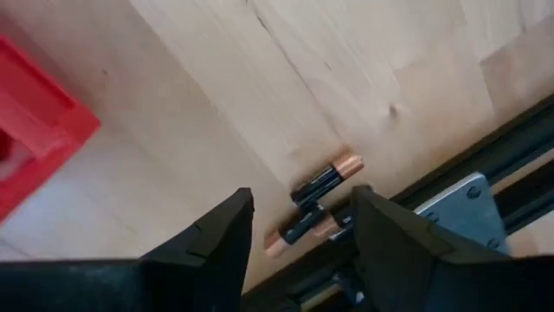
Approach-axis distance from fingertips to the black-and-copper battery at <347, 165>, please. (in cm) 6.9cm.
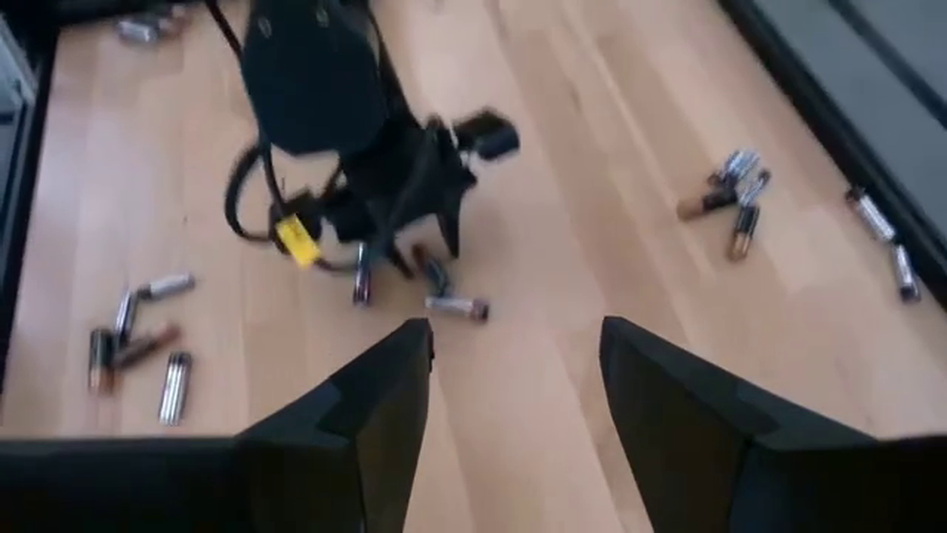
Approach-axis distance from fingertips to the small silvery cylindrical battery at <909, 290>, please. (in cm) 23.7cm.
